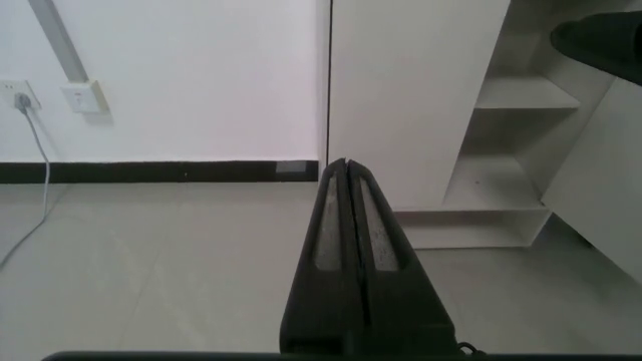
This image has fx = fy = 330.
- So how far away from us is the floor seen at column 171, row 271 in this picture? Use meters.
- 0.641 m.
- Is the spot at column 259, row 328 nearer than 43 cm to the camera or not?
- No.
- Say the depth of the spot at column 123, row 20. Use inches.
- 23.8 in.
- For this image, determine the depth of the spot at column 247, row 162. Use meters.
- 0.787 m.
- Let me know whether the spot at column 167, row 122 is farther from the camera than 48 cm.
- Yes.
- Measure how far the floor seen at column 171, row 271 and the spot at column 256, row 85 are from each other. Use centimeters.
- 41.3 cm.
